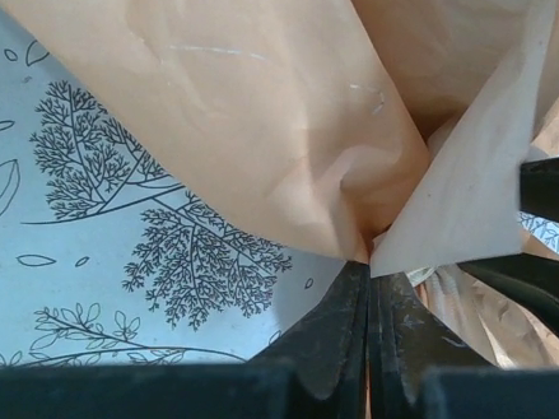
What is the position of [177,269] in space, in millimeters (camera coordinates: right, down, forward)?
(-30, 18, 178)

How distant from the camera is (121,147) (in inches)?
6.67

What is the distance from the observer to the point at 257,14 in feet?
0.396

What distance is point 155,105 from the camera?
13.6cm

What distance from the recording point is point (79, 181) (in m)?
0.167

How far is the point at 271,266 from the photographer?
187 mm

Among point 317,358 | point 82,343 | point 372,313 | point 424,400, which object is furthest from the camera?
point 82,343

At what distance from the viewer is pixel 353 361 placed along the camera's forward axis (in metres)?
0.079

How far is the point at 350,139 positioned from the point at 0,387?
0.108m

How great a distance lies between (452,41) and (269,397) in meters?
0.120

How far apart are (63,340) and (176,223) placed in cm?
4.5

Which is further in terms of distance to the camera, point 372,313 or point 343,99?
point 343,99

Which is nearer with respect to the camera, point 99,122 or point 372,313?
point 372,313

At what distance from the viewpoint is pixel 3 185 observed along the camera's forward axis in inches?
6.38

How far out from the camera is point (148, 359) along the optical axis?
0.584 feet

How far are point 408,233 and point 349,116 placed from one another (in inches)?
1.25

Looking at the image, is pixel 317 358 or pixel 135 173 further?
pixel 135 173

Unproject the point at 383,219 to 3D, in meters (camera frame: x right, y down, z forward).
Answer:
(0.029, 0.003, 0.148)

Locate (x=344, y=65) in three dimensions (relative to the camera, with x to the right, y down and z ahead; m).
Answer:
(0.015, -0.033, 0.126)

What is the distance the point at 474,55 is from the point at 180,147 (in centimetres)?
7.6

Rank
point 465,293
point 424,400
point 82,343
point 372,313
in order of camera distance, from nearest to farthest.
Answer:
point 424,400 < point 372,313 < point 465,293 < point 82,343

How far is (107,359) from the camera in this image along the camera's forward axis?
0.573ft

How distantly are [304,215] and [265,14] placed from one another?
0.159ft
